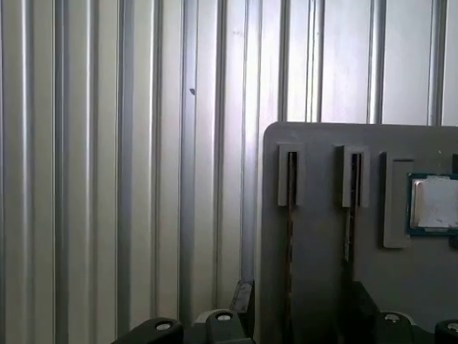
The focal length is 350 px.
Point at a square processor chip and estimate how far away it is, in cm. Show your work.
Pixel: (436, 199)
Edge pixels: (436, 234), (438, 174)
Apparent size = sqrt((438 - 436)**2 + (234 - 174)**2) = 60 px
Physical size ~ 3.6 cm
Depth = focal length * physical size / apparent size = 350 * 3.6 / 60 = 21.0 cm
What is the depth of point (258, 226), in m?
0.220
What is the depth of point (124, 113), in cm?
21.7
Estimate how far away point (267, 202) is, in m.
0.215
